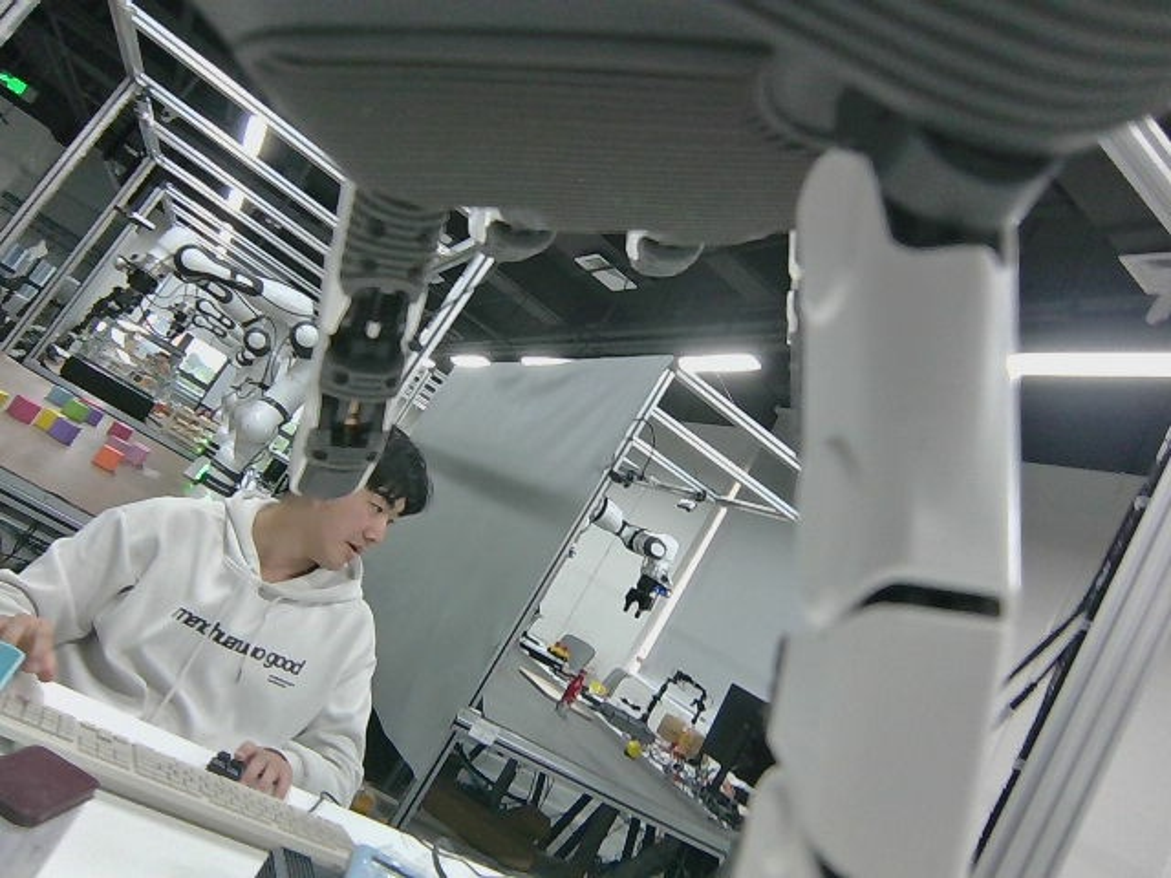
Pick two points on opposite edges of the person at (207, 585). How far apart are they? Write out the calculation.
Physical size ≈ 52.0 cm
Endpoints: (49, 548), (373, 624)
Size in pixels = √((373 − 49)² + (624 − 548)²) = 333 px
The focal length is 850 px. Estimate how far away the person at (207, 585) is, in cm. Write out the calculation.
Distance = focal length × physical size ÷ size in pixels = 850 × 52.0 ÷ 333 = 132.7 cm
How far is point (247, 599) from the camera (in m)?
1.366
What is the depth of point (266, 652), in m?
1.370
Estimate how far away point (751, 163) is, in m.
0.101
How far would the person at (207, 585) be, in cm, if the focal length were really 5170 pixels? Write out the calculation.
Distance = focal length × physical size ÷ size in pixels = 5170 × 52.0 ÷ 333 = 807.3 cm
